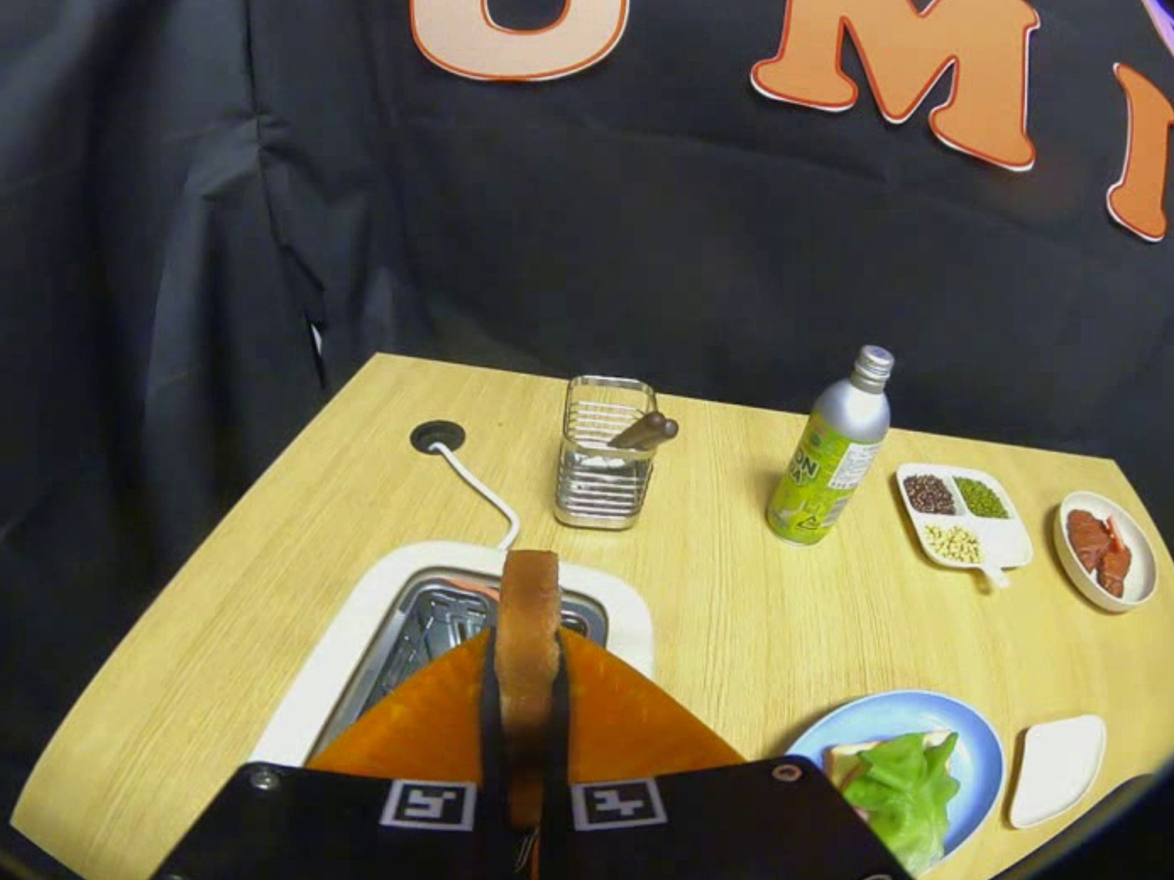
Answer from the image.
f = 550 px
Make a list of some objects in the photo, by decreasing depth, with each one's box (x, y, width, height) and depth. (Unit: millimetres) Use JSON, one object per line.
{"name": "metal wire basket", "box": [553, 376, 103, 154], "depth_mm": 423}
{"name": "white divided dish", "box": [250, 542, 405, 225], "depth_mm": 151}

